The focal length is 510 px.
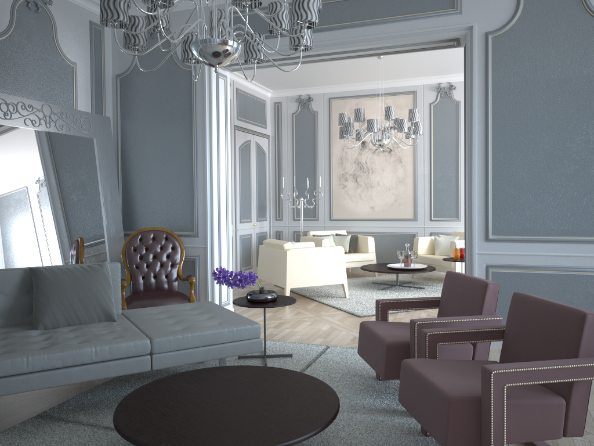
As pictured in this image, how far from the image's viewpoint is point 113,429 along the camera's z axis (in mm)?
2348

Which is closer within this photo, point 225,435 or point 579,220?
point 225,435

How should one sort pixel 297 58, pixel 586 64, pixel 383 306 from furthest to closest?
pixel 297 58 → pixel 586 64 → pixel 383 306

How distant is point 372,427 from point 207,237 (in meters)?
2.40

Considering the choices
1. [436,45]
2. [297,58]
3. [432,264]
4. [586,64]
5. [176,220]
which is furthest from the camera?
[432,264]

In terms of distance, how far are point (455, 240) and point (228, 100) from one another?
141 inches

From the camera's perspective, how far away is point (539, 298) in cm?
210

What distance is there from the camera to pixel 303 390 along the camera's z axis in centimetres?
216

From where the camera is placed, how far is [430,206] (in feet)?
23.7

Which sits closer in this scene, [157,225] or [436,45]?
[436,45]

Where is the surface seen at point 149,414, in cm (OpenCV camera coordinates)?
(-55, 75, 193)

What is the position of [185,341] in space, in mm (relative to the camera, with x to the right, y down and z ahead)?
(-562, 639, 2589)

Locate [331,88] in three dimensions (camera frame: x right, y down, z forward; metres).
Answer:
(0.51, -1.87, 7.67)

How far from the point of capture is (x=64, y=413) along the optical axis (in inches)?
98.6

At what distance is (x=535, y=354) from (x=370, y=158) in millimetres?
5654

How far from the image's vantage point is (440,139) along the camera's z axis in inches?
282

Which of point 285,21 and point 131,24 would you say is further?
point 285,21

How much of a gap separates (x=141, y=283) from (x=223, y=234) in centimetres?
79

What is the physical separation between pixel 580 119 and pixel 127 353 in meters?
3.08

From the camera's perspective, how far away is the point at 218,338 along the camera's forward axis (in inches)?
105

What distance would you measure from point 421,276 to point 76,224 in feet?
14.8

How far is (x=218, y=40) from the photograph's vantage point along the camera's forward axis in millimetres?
2255

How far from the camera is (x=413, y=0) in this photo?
12.1 ft
